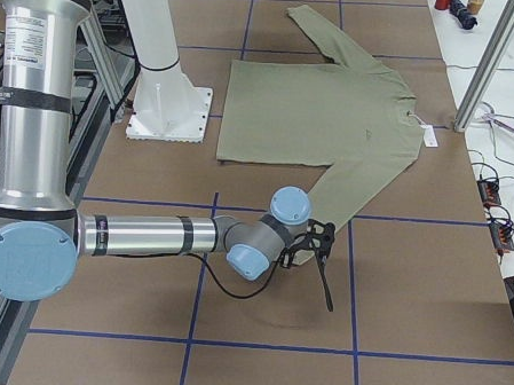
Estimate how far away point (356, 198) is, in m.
1.27
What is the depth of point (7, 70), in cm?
55.4
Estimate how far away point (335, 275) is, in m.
1.13
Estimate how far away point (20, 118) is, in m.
0.56
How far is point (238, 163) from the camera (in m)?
1.35
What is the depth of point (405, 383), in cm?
96.8
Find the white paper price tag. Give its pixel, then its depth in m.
(429, 138), 1.419 m
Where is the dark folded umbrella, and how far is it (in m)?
(457, 7), 2.041 m
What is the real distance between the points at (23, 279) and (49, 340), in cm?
53.7
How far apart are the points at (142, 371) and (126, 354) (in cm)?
6.0
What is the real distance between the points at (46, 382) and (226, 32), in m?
1.46
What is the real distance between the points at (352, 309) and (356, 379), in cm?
17.0
